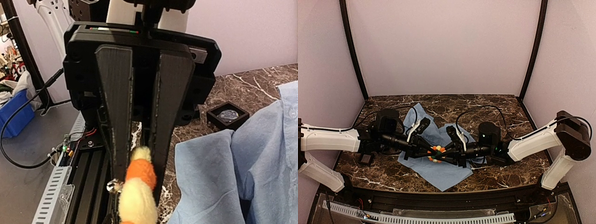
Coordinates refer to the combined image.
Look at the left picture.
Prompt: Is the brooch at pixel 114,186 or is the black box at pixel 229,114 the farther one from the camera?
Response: That would be the black box.

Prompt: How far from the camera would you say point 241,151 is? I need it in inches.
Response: Somewhere near 8.4 in.

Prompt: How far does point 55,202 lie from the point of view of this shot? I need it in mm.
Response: About 303 mm from the camera.

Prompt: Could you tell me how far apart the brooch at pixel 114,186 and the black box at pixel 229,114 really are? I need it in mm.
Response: It comes to 379 mm.

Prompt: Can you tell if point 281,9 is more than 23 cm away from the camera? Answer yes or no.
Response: yes

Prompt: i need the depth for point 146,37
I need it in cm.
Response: 10.8 cm from the camera.

